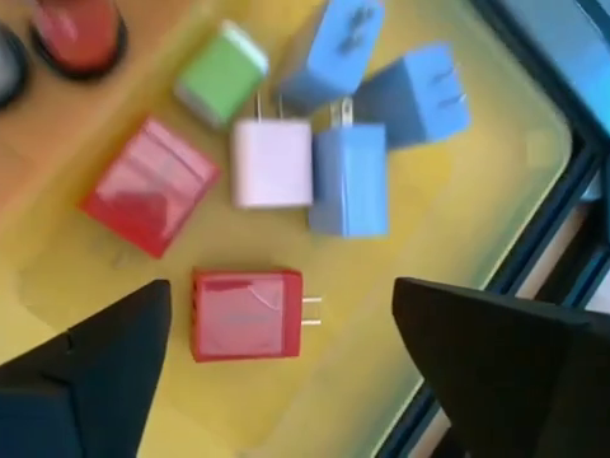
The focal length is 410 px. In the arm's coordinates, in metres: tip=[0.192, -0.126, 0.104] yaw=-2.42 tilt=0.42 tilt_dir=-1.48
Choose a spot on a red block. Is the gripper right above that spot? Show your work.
Red block: pixel (244, 313)
Spot straight below the gripper: (210, 255)
Error right in the picture: about 0.013 m
Error up in the picture: about -0.026 m
Picture right, in the arm's axes = (cos(yaw), sin(yaw)) = (cos(-2.42), sin(-2.42)) = (-0.751, -0.661)
Picture up, in the arm's axes = (-sin(yaw), cos(yaw)) = (0.661, -0.751)
Move = error right * picture right + error up * picture up = 0.013 * (-0.751, -0.661) + (-0.026) * (0.661, -0.751) = (-0.027, 0.011) m
New position = tip + move = (0.192, -0.126) + (-0.027, 0.011) = (0.165, -0.115) m
Distance to move = sqrt((-0.027)^2 + 0.011^2) = 0.029 m
Lined up (within 0.02 m)? 0.029 >= 0.02, so no
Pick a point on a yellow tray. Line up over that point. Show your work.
Yellow tray: pixel (505, 166)
Spot straight below the gripper: (210, 255)
Error right in the picture: about 0.205 m
Error up in the picture: about 0.058 m
Picture right, in the arm's axes = (cos(yaw), sin(yaw)) = (cos(-2.42), sin(-2.42)) = (-0.751, -0.661)
Picture up, in the arm's axes = (-sin(yaw), cos(yaw)) = (0.661, -0.751)
Move = error right * picture right + error up * picture up = 0.205 * (-0.751, -0.661) + 0.058 * (0.661, -0.751) = (-0.116, -0.179) m
New position = tip + move = (0.192, -0.126) + (-0.116, -0.179) = (0.076, -0.305) m
Distance to move = sqrt((-0.116)^2 + (-0.179)^2) = 0.213 m
Lined up before the move (within 0.02 m)? 0.213 >= 0.02, so no
